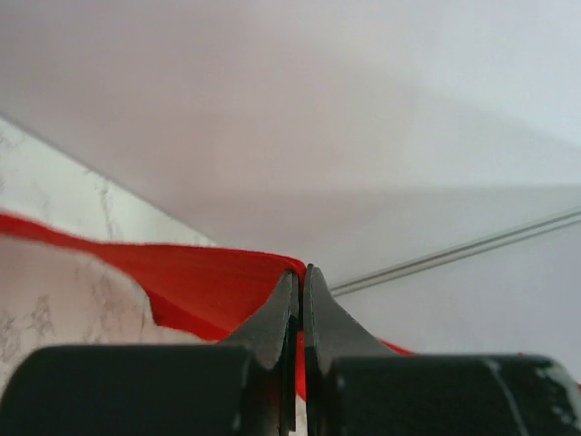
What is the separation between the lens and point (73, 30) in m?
0.444

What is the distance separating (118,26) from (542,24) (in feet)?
1.688

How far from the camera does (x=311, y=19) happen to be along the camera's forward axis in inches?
17.83

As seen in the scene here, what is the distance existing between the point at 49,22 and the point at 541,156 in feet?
2.570

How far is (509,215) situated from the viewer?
2.837 feet

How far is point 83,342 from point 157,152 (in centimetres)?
29.1

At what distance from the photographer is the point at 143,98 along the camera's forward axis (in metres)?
0.527

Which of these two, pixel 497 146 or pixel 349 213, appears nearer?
pixel 497 146

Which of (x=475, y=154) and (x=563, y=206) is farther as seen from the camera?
(x=563, y=206)

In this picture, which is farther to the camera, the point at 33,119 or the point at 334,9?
the point at 33,119

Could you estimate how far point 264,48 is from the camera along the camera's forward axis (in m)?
0.480

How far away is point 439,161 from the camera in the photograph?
2.255 feet

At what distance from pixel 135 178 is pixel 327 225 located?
391mm

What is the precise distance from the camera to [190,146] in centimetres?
60.7

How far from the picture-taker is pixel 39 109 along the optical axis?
529 millimetres

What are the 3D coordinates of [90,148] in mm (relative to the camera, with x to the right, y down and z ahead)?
(-301, -105, 594)

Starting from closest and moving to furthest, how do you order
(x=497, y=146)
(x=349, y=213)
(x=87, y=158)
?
(x=87, y=158) < (x=497, y=146) < (x=349, y=213)

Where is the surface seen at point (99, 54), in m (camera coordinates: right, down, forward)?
(-0.227, -0.194, 0.470)

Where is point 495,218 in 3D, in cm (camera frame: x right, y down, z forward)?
(47.3, 0.1, 87.3)

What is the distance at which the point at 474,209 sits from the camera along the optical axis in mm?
833

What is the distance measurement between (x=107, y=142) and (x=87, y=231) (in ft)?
0.445

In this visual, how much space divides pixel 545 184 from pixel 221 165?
65.3 centimetres

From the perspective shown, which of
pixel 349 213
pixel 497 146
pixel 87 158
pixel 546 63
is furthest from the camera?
pixel 349 213
